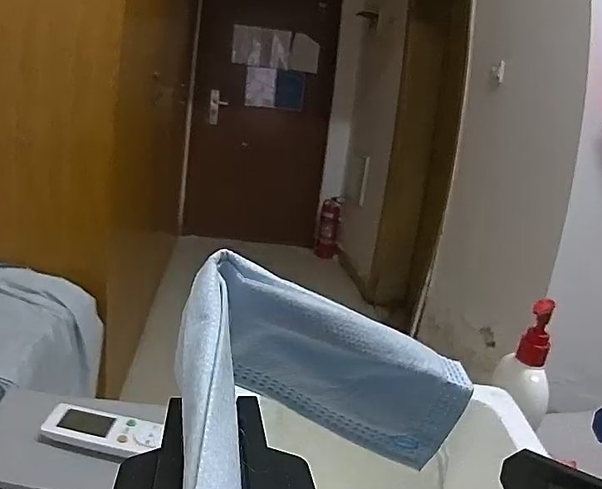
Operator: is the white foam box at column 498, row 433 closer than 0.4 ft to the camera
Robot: No
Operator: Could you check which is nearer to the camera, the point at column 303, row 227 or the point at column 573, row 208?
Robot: The point at column 573, row 208
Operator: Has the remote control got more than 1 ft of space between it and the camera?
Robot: Yes
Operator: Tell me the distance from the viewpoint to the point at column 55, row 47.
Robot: 4 ft
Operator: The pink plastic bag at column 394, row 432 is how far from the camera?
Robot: Not found
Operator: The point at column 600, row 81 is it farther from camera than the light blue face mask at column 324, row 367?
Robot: Yes
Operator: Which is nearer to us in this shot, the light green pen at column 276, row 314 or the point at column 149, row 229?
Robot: No light green pen in this image
